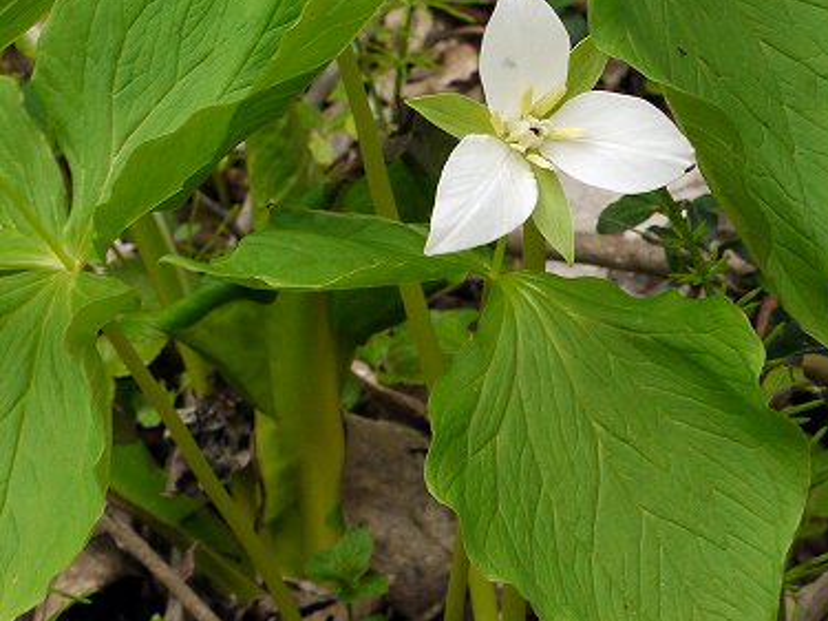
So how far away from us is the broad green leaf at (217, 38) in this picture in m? 0.649 m
